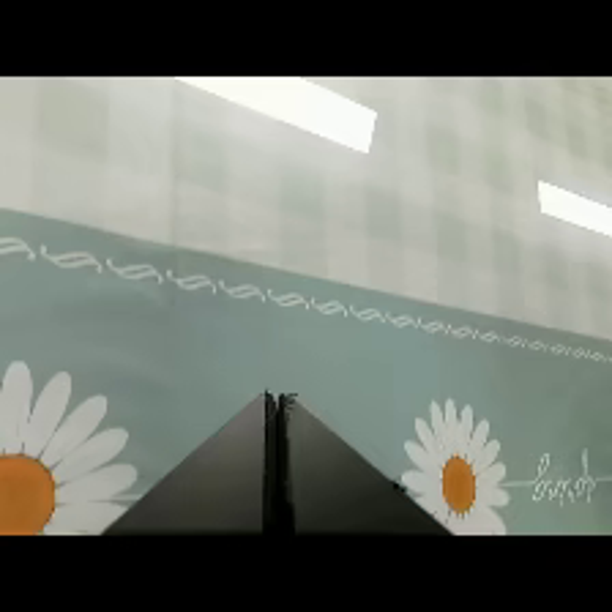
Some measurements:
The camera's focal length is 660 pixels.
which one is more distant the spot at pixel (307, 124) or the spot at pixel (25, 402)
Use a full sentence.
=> Ranking the spot at pixel (307, 124) and the spot at pixel (25, 402) by depth, the farther comes out as the spot at pixel (307, 124).
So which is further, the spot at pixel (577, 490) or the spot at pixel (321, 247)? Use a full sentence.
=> Ranking the spot at pixel (577, 490) and the spot at pixel (321, 247) by depth, the farther comes out as the spot at pixel (577, 490).
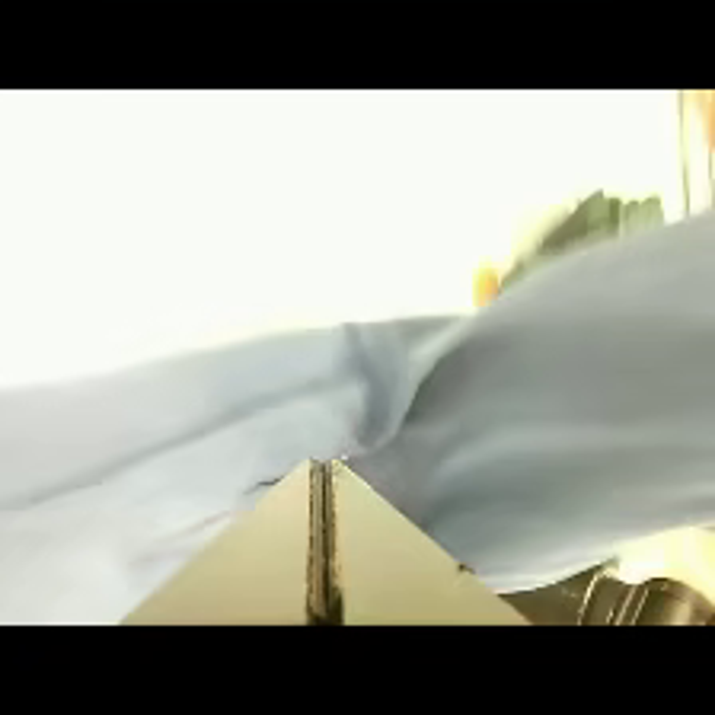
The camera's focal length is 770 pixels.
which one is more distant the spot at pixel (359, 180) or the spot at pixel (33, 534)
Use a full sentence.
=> Ranking the spot at pixel (359, 180) and the spot at pixel (33, 534) by depth, the farther comes out as the spot at pixel (359, 180).
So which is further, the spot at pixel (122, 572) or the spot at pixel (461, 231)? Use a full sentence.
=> Ranking the spot at pixel (122, 572) and the spot at pixel (461, 231) by depth, the farther comes out as the spot at pixel (461, 231).
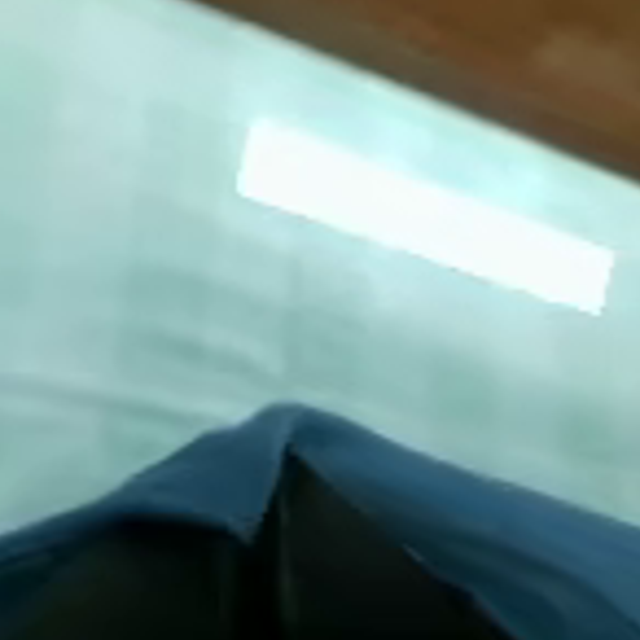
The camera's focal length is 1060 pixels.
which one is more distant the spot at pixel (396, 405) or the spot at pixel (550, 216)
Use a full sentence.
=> Ranking the spot at pixel (396, 405) and the spot at pixel (550, 216) by depth, the farther comes out as the spot at pixel (550, 216).
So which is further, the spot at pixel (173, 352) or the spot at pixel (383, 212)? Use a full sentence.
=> Ranking the spot at pixel (173, 352) and the spot at pixel (383, 212) by depth, the farther comes out as the spot at pixel (383, 212).
